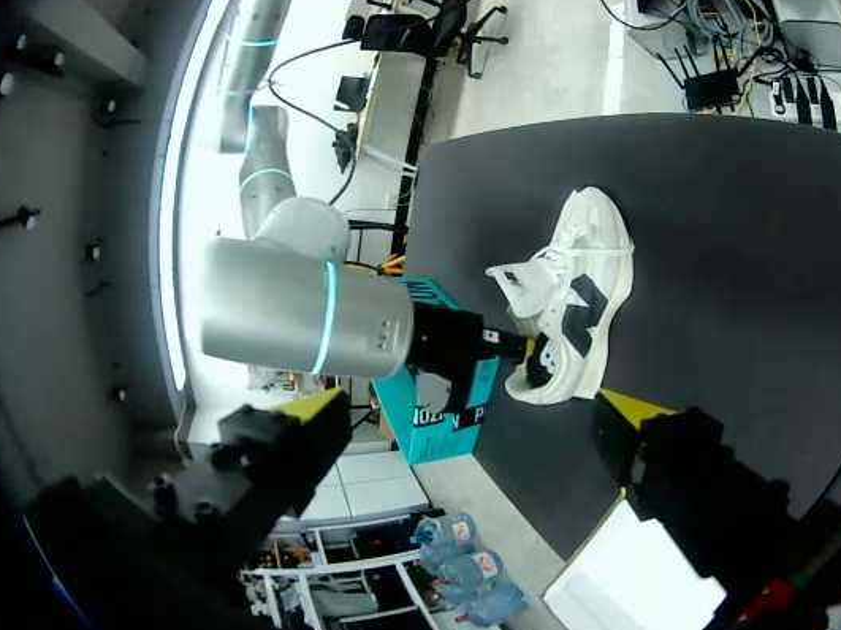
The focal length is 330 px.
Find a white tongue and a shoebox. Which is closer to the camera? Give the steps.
White tongue: at (526, 282), depth ≈ 35.4 cm
Shoebox: at (428, 436), depth ≈ 60.5 cm
Comparison: 35.4 < 60.5
Closer: white tongue
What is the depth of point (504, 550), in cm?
169.8
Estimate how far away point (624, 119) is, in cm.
38.5
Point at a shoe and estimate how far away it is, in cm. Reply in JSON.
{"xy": [575, 282], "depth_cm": 37.1}
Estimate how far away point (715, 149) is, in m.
0.274
